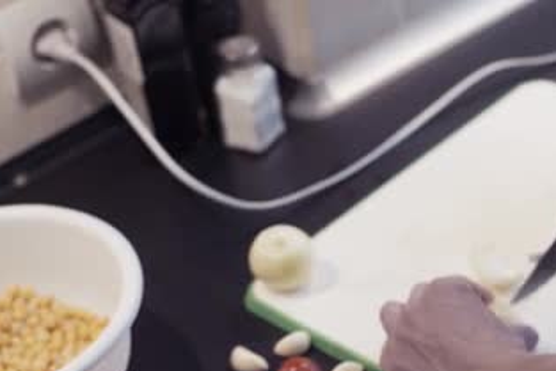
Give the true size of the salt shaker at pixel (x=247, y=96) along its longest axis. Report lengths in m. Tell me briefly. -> I'd guess 0.09 m.
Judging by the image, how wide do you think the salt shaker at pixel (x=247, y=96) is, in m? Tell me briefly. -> Best guess: 0.05 m.
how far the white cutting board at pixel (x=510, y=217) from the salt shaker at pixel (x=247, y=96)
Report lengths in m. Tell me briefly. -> Looks like 0.22 m.
